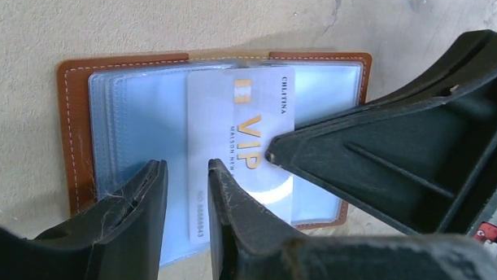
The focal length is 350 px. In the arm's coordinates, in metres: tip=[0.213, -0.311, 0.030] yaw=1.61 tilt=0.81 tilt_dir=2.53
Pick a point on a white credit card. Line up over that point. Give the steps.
White credit card: pixel (240, 98)
Where the gripper would land: (173, 159)
Error right in the image ~ 0.031 m
Error up in the image ~ 0.026 m
Image right, in the arm's axes = (cos(yaw), sin(yaw)) = (cos(1.61), sin(1.61)) = (-0.039, 0.999)
Image up, in the arm's axes = (-sin(yaw), cos(yaw)) = (-0.999, -0.039)
Move = error right * image right + error up * image up = 0.031 * (-0.039, 0.999) + 0.026 * (-0.999, -0.039) = (-0.027, 0.030) m
New position = tip + move = (0.213, -0.311) + (-0.027, 0.030) = (0.186, -0.281) m
Length of the move = sqrt((-0.027)**2 + 0.030**2) = 0.040 m
Lined up before the move (within 0.02 m)? 0.040 >= 0.02, so no
